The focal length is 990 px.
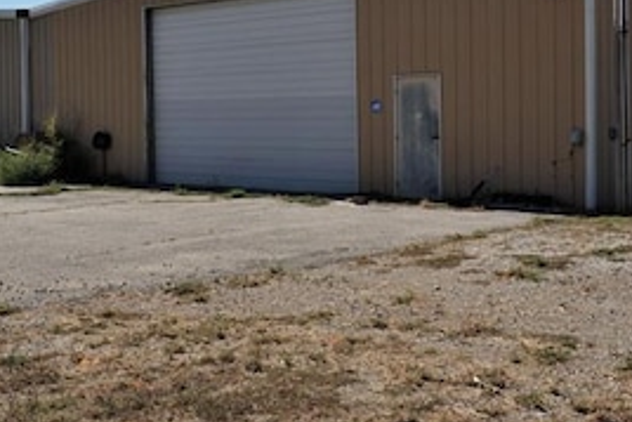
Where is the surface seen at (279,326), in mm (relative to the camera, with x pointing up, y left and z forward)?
(-709, 222, 6252)

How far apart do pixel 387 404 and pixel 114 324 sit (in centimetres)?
246

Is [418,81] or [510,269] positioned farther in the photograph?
[418,81]

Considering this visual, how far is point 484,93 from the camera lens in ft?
47.4

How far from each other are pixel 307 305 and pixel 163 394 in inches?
87.1

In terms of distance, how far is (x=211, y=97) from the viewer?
18767 millimetres

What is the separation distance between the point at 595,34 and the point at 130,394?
10007 millimetres

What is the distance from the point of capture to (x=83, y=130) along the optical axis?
70.7ft

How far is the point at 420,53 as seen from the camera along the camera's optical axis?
15083 mm

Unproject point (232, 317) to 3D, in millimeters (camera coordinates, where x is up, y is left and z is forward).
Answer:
(-685, 543, 6604)

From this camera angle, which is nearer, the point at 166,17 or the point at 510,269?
the point at 510,269

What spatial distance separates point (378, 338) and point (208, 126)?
13.5 metres

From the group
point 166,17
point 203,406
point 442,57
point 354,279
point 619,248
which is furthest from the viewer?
point 166,17

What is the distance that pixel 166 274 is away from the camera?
8461 millimetres

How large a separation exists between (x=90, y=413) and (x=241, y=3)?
46.8ft

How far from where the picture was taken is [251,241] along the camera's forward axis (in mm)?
10619

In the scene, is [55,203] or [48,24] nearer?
[55,203]

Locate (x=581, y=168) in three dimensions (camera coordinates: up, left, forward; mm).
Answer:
(587, -3643, 13409)

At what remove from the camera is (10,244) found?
1080cm

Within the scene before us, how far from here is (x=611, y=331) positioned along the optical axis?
595 centimetres

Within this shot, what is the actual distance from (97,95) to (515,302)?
15.7 metres

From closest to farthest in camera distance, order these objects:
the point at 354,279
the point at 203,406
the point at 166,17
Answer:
1. the point at 203,406
2. the point at 354,279
3. the point at 166,17

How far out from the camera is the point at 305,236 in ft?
35.9
